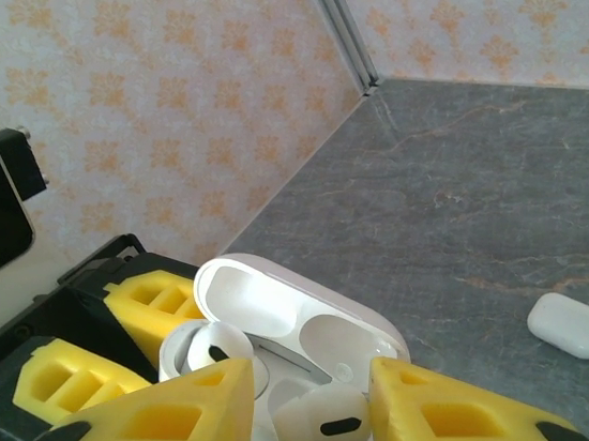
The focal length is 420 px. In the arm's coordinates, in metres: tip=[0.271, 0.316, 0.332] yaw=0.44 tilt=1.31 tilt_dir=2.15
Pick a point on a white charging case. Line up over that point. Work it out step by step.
White charging case: at (316, 337)
Where the gripper would land: (320, 385)
Error right in the image ≈ -0.005 m
Error up in the image ≈ 0.018 m
Image right, in the arm's axes = (cos(yaw), sin(yaw)) = (cos(0.44), sin(0.44)) = (0.905, 0.426)
Image up, in the arm's axes = (-sin(yaw), cos(yaw)) = (-0.426, 0.905)
Move = error right × image right + error up × image up = -0.005 × (0.905, 0.426) + 0.018 × (-0.426, 0.905) = (-0.012, 0.014) m
Goal = tip + move = (0.271, 0.316) + (-0.012, 0.014) = (0.259, 0.330) m
Distance to move = √((-0.012)² + 0.014²) = 0.018 m
Already lined up (within 0.02 m)? 0.018 < 0.02, so yes
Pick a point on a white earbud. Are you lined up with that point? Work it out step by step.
White earbud: at (325, 423)
Where the gripper would land: (320, 385)
Error right in the image ≈ -0.002 m
Error up in the image ≈ -0.008 m
Image right, in the arm's axes = (cos(yaw), sin(yaw)) = (cos(0.44), sin(0.44)) = (0.905, 0.426)
Image up, in the arm's axes = (-sin(yaw), cos(yaw)) = (-0.426, 0.905)
Move = error right × image right + error up × image up = -0.002 × (0.905, 0.426) + (-0.008) × (-0.426, 0.905) = (0.002, -0.008) m
Goal = tip + move = (0.271, 0.316) + (0.002, -0.008) = (0.273, 0.308) m
Distance to move = √(0.002² + (-0.008)²) = 0.008 m
Lined up (within 0.02 m)? 0.008 < 0.02, so yes
